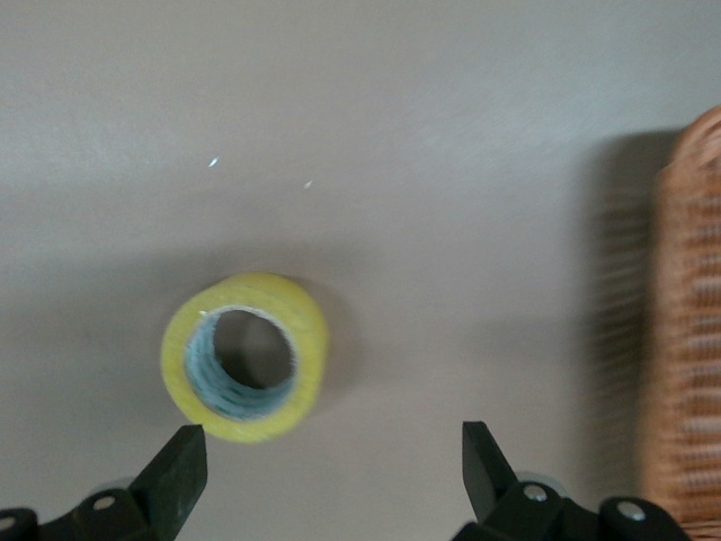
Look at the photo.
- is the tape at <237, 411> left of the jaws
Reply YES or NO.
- YES.
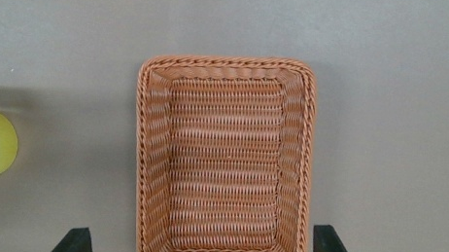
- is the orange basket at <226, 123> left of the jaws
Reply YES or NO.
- NO.
